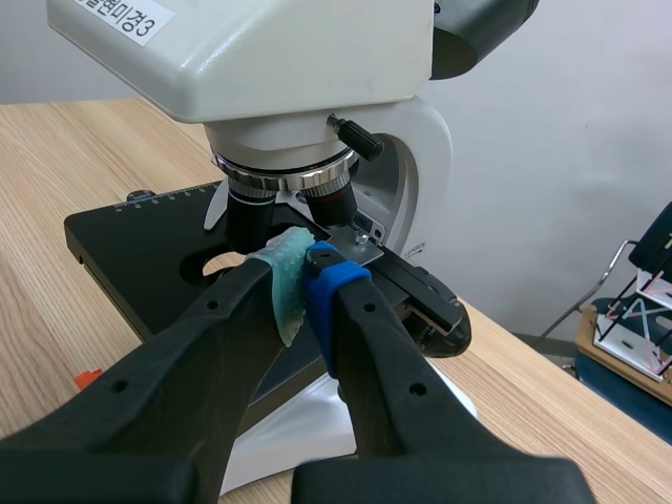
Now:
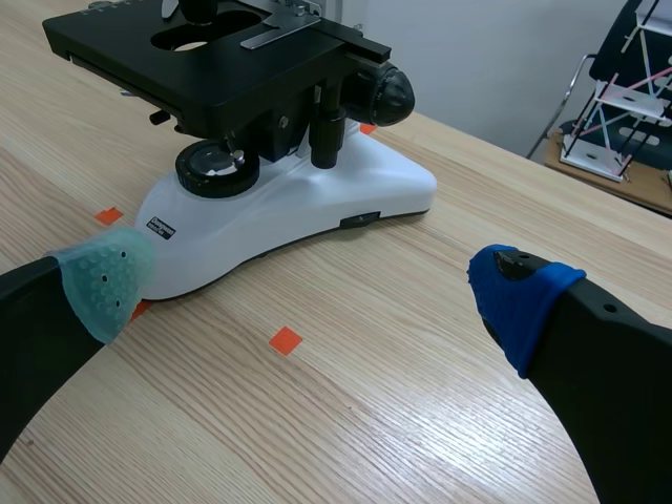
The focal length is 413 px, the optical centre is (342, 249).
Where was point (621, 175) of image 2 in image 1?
[660, 375]
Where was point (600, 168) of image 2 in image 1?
[637, 361]
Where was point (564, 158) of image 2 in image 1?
[598, 341]
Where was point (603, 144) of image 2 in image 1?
[641, 334]
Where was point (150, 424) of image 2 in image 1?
out of view
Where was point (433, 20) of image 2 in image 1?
[476, 176]
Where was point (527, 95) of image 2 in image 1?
[562, 262]
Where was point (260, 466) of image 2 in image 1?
out of view
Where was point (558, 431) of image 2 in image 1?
out of view
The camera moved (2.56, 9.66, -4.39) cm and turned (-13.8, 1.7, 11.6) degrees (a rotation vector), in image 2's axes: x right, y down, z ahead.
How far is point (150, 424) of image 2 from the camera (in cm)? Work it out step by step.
In image 1: out of view, so can't triangulate
Depth by eye ≈ 27.0 cm
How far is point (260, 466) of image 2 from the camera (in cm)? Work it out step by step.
In image 1: out of view, so can't triangulate
Depth by eye ≈ 26.1 cm
